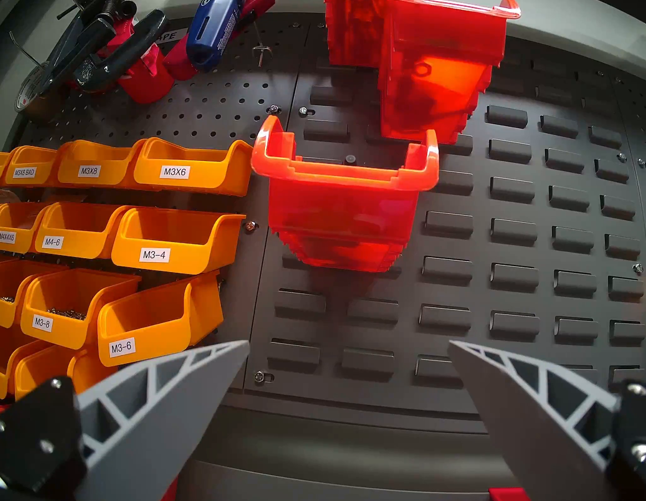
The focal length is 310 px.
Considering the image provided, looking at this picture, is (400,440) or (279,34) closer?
(400,440)

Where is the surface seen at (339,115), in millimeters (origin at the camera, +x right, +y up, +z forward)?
(19, 161, 363)

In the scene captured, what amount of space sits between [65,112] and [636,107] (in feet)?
2.852

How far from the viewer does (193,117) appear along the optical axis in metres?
0.383

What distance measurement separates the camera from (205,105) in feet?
1.267

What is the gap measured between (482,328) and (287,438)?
221 millimetres

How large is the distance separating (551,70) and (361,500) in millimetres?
567

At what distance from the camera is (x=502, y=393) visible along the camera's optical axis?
77 millimetres

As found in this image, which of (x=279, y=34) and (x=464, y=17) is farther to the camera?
(x=279, y=34)

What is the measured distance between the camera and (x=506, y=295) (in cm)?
29.5

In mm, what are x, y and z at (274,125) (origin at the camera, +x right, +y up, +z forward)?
(-30, 76, 187)

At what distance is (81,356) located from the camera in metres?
0.246

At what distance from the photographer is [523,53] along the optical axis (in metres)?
0.372

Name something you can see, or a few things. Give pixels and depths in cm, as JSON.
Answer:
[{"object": "red-orange plastic bin", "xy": [341, 210], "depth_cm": 17.3}]

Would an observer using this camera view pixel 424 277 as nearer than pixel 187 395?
No

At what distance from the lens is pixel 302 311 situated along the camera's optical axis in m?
0.310

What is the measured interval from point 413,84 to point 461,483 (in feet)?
1.210

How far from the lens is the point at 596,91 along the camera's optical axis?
0.351 meters
